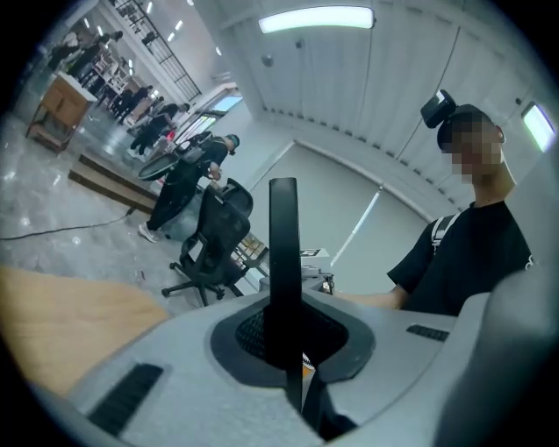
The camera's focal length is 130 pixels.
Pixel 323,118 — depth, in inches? About 73.1 in.
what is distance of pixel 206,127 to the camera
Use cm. Roughly 343.1 cm from the viewpoint.
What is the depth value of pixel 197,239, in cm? Somewhere near 92.8 cm.
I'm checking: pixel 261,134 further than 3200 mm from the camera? no
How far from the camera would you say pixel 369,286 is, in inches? It's about 59.2 in away.
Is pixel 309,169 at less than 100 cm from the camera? no
